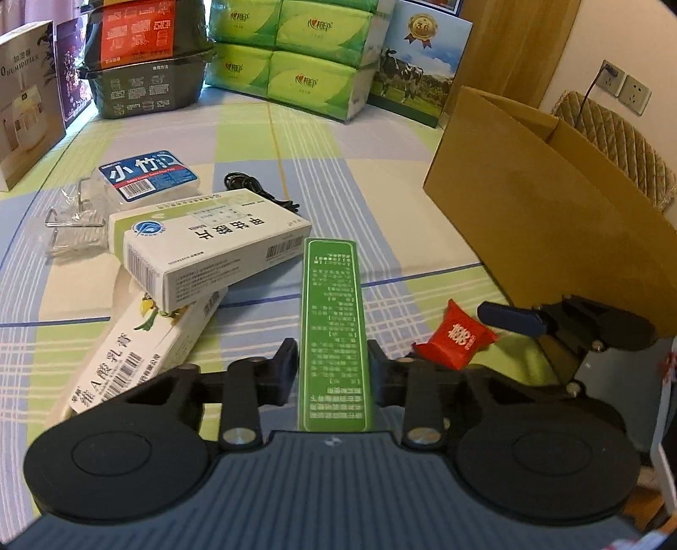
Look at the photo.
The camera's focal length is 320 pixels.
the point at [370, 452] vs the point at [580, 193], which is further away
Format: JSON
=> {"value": "point at [580, 193]"}
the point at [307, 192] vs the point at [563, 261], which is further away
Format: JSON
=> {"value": "point at [307, 192]"}
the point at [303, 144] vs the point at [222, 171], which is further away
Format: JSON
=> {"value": "point at [303, 144]"}
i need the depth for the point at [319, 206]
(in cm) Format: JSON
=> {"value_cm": 28.5}
